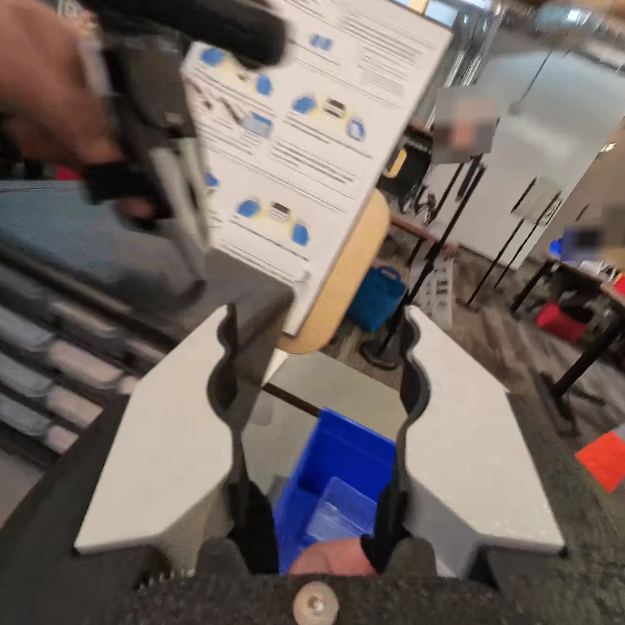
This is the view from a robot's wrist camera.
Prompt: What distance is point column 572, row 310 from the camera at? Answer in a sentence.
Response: From the viewpoint of this photo, point column 572, row 310 is 397.2 centimeters away.

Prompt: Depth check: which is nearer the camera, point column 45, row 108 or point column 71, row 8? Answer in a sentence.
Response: The nearer to the camera, of point column 45, row 108 and point column 71, row 8, is point column 45, row 108.

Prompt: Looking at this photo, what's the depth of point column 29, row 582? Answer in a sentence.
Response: Point column 29, row 582 lies at roughly 5.3 centimeters from the camera.

